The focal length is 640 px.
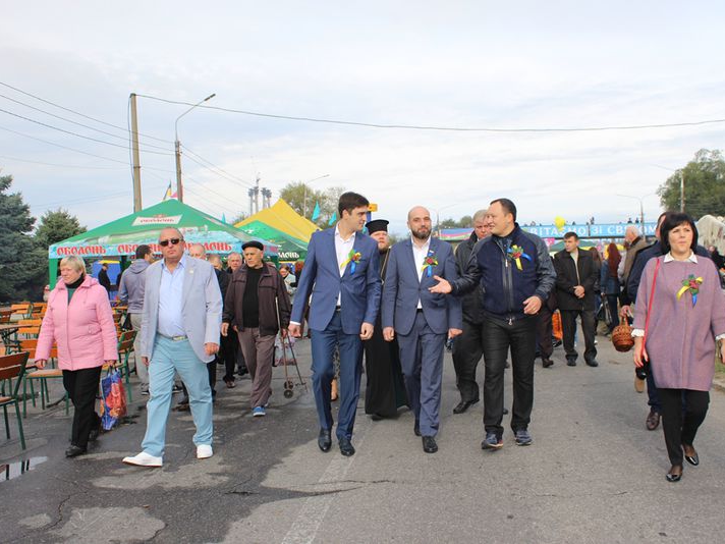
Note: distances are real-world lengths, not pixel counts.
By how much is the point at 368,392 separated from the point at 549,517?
3231 millimetres

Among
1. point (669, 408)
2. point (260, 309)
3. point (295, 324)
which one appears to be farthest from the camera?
point (260, 309)

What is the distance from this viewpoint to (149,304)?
18.3 ft

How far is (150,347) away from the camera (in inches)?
218

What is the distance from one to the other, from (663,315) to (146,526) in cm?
382

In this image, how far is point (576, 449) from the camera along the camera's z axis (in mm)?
5413

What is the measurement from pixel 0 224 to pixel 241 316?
25.8 m

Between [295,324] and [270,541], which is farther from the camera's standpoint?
[295,324]

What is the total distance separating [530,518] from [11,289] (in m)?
31.4

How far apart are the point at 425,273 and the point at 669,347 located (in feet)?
6.89

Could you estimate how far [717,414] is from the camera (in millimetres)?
6567

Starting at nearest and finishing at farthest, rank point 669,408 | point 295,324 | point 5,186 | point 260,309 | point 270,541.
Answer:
point 270,541
point 669,408
point 295,324
point 260,309
point 5,186

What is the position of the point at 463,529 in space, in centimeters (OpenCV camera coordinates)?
(61, 154, 382)

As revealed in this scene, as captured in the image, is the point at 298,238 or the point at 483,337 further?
the point at 298,238

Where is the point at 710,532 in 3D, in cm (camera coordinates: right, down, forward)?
(199, 149, 363)

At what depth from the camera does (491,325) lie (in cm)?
552

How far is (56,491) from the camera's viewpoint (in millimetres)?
4885

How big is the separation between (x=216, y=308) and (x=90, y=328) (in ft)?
4.05

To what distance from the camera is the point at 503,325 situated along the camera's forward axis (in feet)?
17.9

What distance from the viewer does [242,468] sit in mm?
5282

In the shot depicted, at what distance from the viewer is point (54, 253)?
16.8 m

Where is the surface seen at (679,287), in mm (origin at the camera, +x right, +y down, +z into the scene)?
(2261, 113, 4535)
